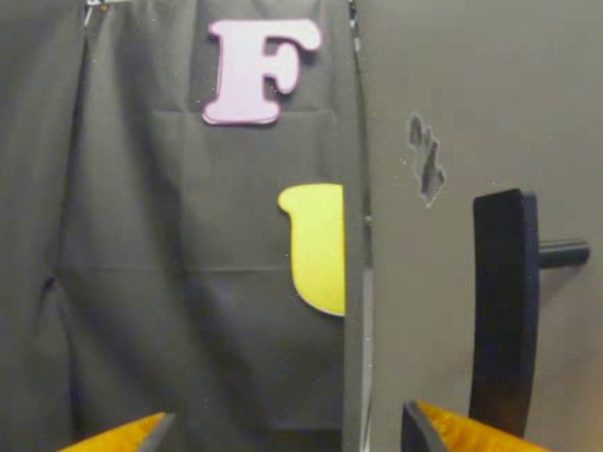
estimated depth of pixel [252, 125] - 105 cm.
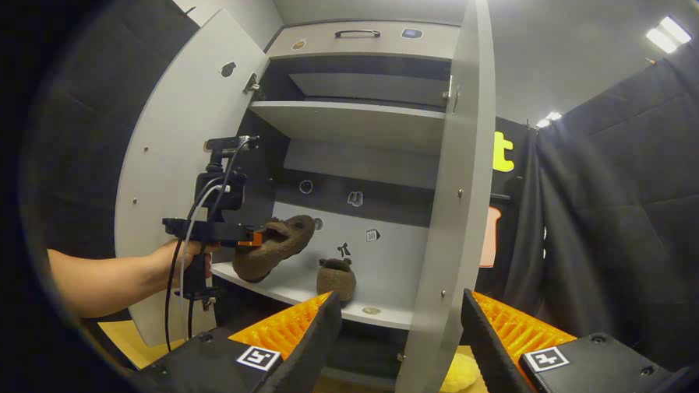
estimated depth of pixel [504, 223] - 100 cm.
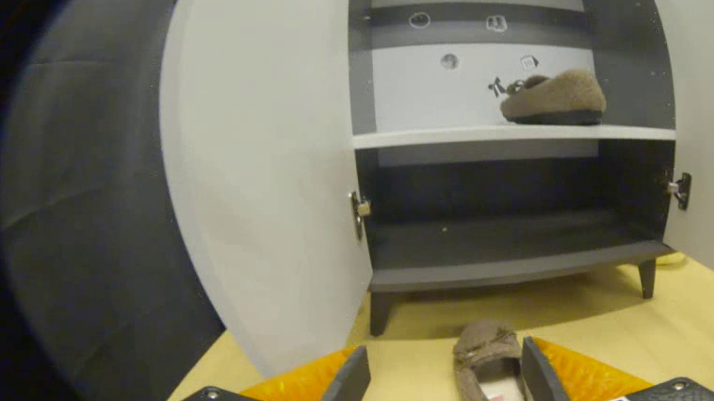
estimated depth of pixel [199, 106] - 13 cm.
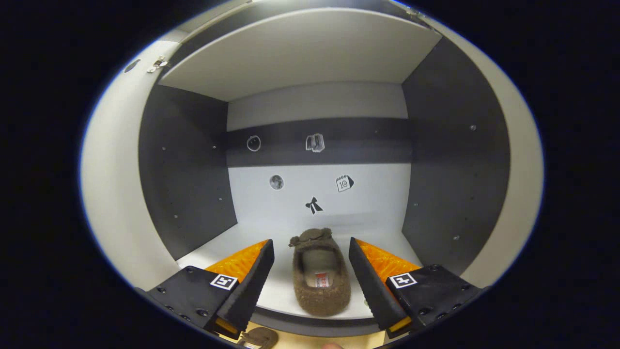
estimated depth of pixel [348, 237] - 36 cm.
